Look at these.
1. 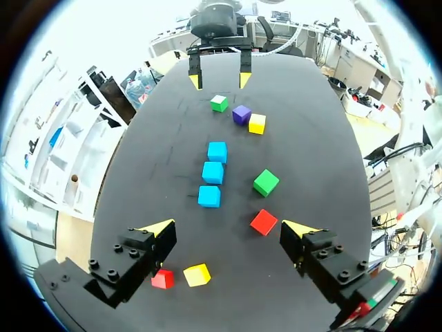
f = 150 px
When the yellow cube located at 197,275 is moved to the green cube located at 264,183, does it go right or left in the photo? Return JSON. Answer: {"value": "right"}
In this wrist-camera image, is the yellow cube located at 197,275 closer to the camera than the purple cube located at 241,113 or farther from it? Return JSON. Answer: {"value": "closer"}
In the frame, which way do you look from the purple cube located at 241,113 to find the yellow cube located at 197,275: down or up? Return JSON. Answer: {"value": "down"}
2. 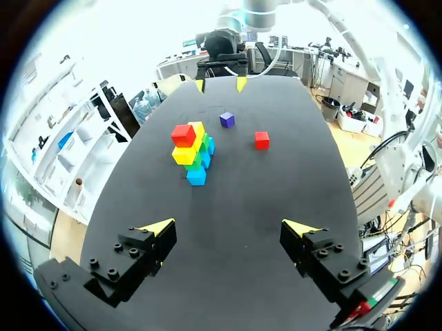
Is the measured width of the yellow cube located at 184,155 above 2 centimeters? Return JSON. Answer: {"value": true}
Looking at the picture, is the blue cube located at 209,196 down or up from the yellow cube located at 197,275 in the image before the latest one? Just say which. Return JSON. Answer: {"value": "up"}
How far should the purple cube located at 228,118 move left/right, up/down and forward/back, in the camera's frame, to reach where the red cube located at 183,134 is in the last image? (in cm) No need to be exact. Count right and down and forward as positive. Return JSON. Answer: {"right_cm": -7, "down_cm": 8, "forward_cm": -16}
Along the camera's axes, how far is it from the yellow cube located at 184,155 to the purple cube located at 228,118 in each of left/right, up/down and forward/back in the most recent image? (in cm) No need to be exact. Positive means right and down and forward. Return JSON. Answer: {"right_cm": 8, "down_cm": -12, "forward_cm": 15}
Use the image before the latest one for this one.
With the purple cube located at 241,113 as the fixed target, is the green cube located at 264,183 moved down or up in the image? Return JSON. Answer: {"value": "up"}
